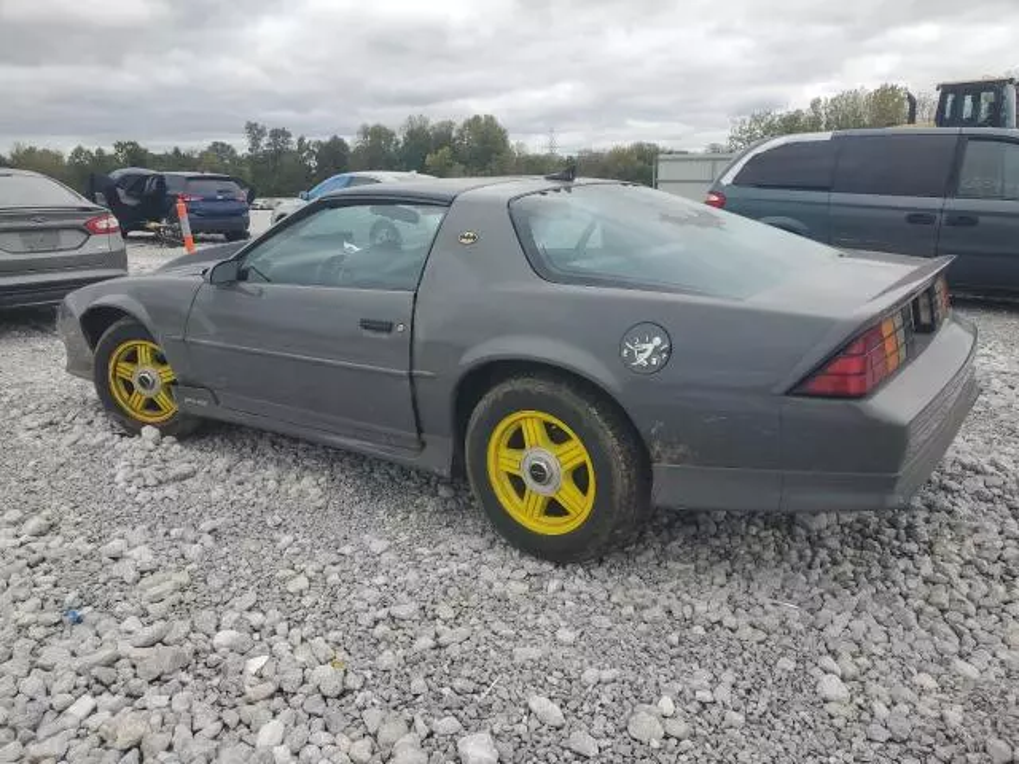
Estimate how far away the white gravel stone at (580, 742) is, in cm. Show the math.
Endpoints: (566, 744), (597, 744)
True size ≈ 7.9 cm
Size in the image = 597 − 566 = 31 px
Focal length ≈ 790 px
Depth = focal length × true size / size in the image = 790 × 7.9 / 31 = 201.3 cm
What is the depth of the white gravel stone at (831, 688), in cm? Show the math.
Endpoints: (816, 689), (848, 689)
True size ≈ 8.6 cm
Size in the image = 848 − 816 = 32 px
Depth = focal length × true size / size in the image = 790 × 8.6 / 32 = 212.3 cm
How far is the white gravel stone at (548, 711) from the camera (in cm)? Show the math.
Endpoints: (531, 696), (561, 726)
True size ≈ 11.5 cm
Size in the image = √((561 − 531)² + (726 − 696)²) = 42 px
Depth = focal length × true size / size in the image = 790 × 11.5 / 42 = 216.3 cm
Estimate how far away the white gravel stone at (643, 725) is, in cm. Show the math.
Endpoints: (626, 727), (663, 727)
True size ≈ 9.5 cm
Size in the image = 663 − 626 = 37 px
Depth = focal length × true size / size in the image = 790 × 9.5 / 37 = 202.8 cm
